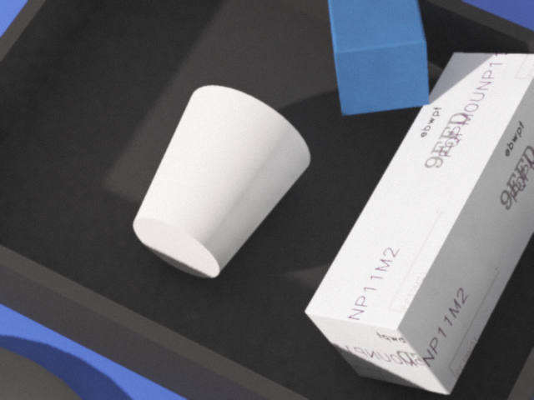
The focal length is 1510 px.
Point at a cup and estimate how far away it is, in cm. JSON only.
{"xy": [219, 180], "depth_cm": 91.6}
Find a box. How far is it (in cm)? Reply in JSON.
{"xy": [438, 230], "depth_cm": 88.2}
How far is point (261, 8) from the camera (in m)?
1.069
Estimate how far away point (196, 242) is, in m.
0.909
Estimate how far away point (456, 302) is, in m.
0.888
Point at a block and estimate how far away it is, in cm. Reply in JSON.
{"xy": [379, 54], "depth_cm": 92.6}
